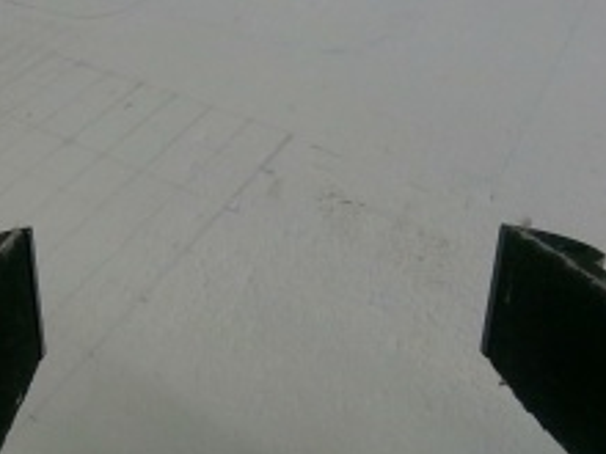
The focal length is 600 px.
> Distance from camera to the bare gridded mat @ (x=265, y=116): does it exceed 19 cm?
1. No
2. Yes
2
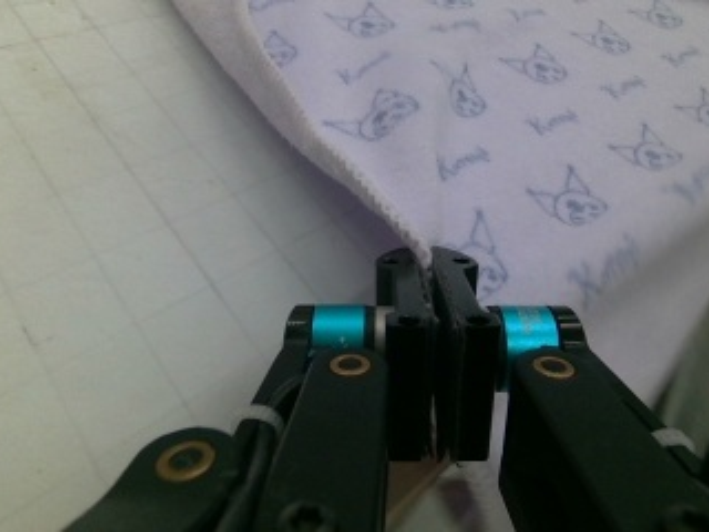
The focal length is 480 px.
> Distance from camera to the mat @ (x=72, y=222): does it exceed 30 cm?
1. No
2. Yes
1
